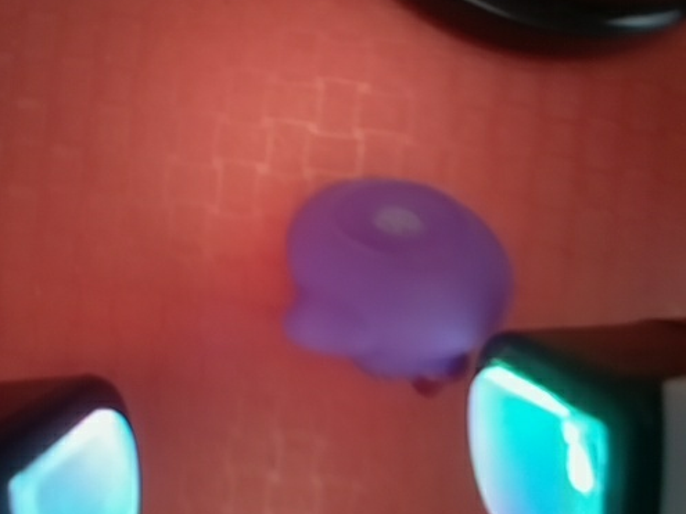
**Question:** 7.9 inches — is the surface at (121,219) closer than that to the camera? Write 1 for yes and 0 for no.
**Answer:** 1

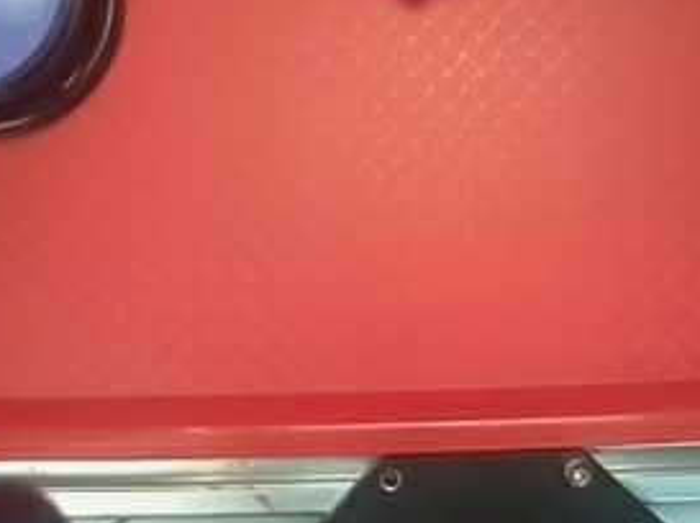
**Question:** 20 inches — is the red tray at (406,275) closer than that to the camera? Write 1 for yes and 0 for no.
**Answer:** 1

